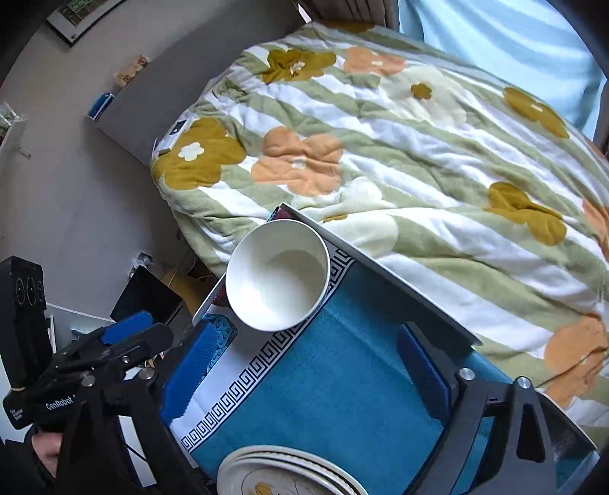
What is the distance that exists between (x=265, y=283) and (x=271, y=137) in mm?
461

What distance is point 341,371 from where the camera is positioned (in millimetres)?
206

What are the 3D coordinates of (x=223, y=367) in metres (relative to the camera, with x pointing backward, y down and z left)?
(-0.258, 0.134, 0.101)

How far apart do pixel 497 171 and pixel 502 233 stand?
0.173m

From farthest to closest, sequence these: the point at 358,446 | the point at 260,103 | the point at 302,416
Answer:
the point at 260,103, the point at 302,416, the point at 358,446

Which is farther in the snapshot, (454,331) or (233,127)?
(233,127)

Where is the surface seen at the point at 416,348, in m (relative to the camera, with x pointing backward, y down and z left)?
(-0.094, 0.041, -0.051)

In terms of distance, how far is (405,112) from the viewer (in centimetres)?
47.0

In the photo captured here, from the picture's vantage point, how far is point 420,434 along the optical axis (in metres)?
0.154

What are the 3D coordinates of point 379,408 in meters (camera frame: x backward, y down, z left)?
(-0.180, 0.139, -0.070)

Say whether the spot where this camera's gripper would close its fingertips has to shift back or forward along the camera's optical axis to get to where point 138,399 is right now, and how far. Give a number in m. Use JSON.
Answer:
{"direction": "back", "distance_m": 0.072}

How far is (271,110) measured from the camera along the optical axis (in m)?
0.551

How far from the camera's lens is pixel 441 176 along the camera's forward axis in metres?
0.409

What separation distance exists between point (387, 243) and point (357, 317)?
0.194m

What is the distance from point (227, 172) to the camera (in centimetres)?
51.9

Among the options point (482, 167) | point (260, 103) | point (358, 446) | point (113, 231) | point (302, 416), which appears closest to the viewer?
point (358, 446)

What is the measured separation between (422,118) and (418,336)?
0.569 metres

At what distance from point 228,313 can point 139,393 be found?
8.61 inches

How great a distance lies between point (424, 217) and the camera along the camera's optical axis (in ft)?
1.185

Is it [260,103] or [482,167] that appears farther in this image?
[260,103]

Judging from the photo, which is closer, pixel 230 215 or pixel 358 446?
pixel 358 446

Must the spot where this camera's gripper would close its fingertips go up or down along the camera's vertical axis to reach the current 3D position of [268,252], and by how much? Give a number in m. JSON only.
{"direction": "up", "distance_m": 0.044}

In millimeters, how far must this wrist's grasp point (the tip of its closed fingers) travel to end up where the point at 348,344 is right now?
103

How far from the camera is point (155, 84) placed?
19.79 inches

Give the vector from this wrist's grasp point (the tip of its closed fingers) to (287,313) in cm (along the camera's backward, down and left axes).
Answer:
(-9.0, 1.5, 1.7)

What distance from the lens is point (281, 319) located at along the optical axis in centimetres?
21.6

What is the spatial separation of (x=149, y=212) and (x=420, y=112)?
98.4 centimetres
